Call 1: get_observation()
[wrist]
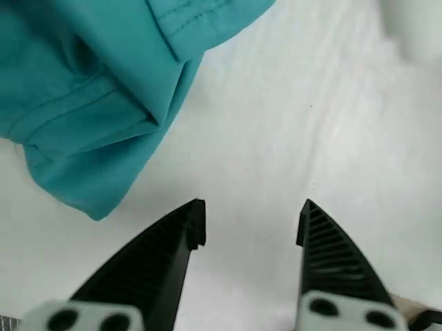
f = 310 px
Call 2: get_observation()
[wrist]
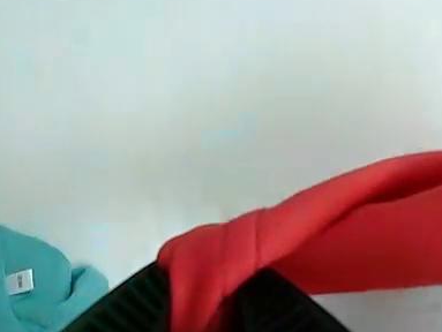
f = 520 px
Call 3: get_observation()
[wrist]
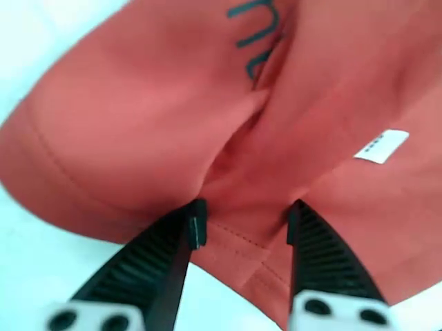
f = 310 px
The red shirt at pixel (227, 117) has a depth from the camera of 11 cm.
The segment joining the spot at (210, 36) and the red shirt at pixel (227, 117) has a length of 3 cm.
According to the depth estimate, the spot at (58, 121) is 11 cm from the camera.
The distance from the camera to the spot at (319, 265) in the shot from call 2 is 14 cm.
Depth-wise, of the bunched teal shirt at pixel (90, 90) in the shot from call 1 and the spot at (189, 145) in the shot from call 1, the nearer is the bunched teal shirt at pixel (90, 90) in the shot from call 1.
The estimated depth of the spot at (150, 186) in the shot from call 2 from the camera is 38 cm.
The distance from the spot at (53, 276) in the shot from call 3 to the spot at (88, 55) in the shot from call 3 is 10 cm.
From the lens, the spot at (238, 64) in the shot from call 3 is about 11 cm away.
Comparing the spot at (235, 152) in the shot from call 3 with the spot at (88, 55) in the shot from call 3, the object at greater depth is the spot at (235, 152) in the shot from call 3.
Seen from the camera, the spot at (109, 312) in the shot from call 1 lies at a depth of 7 cm.
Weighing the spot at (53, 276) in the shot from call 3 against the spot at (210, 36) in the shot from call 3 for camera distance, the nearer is the spot at (210, 36) in the shot from call 3.
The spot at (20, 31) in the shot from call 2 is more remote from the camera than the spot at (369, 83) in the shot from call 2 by 6 cm.
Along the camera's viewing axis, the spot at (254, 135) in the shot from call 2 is 38 cm out.
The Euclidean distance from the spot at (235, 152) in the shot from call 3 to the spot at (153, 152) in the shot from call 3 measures 3 cm.
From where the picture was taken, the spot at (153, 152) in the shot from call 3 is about 11 cm away.
